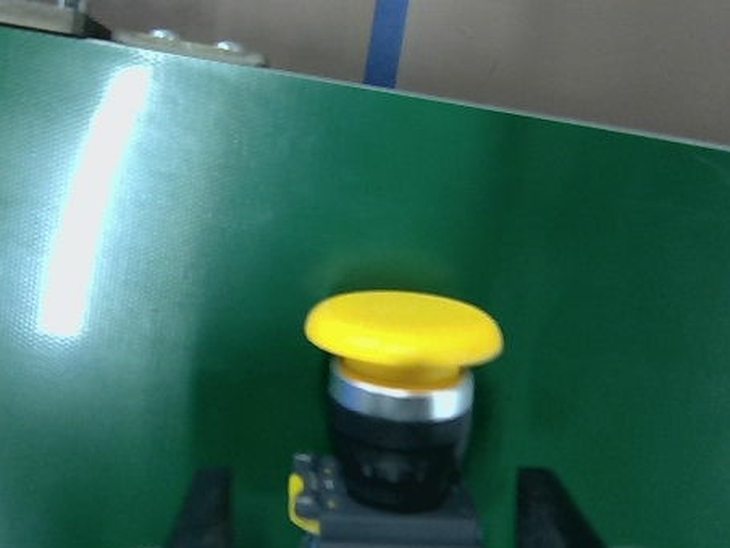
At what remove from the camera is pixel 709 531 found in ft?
0.623

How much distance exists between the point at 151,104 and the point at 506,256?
0.087m

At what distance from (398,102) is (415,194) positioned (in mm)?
21

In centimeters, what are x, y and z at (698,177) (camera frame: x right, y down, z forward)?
(7.6, -2.2, 17.4)

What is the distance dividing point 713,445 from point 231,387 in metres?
0.116

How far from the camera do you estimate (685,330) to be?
0.181 metres

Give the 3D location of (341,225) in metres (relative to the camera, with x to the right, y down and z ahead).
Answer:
(-0.005, -0.011, 0.171)

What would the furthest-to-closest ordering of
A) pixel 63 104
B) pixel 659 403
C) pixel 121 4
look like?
pixel 121 4, pixel 659 403, pixel 63 104

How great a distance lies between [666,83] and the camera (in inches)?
9.43

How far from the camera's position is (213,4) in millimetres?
224

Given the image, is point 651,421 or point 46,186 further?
point 651,421

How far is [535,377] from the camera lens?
0.180 metres

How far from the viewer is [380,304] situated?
0.544ft

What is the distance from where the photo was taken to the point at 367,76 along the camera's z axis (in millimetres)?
231

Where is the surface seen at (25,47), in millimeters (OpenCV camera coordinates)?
(-74, -49, 157)

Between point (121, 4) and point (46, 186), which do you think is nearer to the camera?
point (46, 186)

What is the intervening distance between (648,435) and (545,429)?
0.082 ft

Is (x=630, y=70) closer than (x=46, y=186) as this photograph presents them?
No

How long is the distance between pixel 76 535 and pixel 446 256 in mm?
110

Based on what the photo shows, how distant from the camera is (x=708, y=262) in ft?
0.586

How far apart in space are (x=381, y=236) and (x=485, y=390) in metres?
0.044

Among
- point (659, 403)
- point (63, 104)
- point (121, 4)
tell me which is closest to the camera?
point (63, 104)

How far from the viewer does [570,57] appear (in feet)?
0.773
